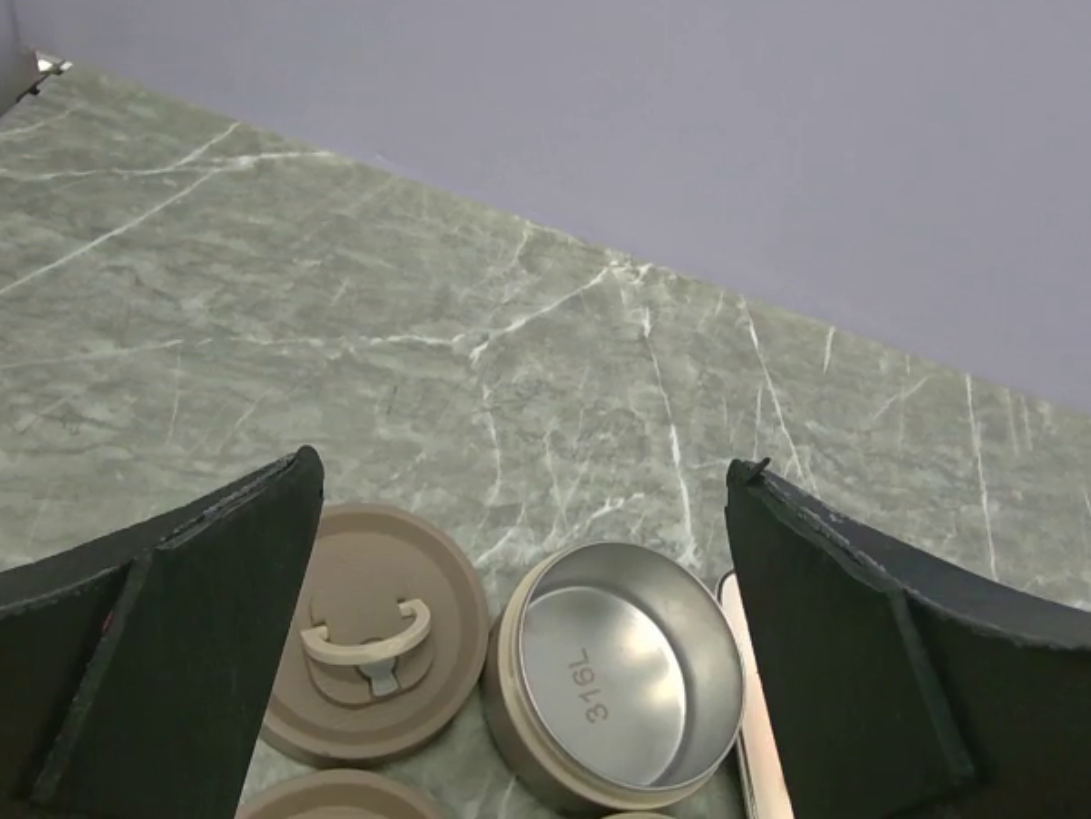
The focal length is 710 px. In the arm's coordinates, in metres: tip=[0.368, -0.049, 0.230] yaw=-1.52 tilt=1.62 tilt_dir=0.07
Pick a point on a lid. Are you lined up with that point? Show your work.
Lid: at (383, 654)
Where the gripper would land, going straight down: (362, 738)
Error right in the image ≈ -0.001 m
Error up in the image ≈ 0.027 m
Image right, in the arm's axes = (cos(yaw), sin(yaw)) = (cos(-1.52), sin(-1.52)) = (0.051, -0.999)
Image up, in the arm's axes = (-sin(yaw), cos(yaw)) = (0.999, 0.051)
Move = error right × image right + error up × image up = -0.001 × (0.051, -0.999) + 0.027 × (0.999, 0.051) = (0.027, 0.002) m
Goal = tip + move = (0.368, -0.049) + (0.027, 0.002) = (0.395, -0.047) m
Length of the move = √(0.027² + 0.002²) = 0.027 m
Lined up (within 0.02 m)? 0.027 ≥ 0.02, so no
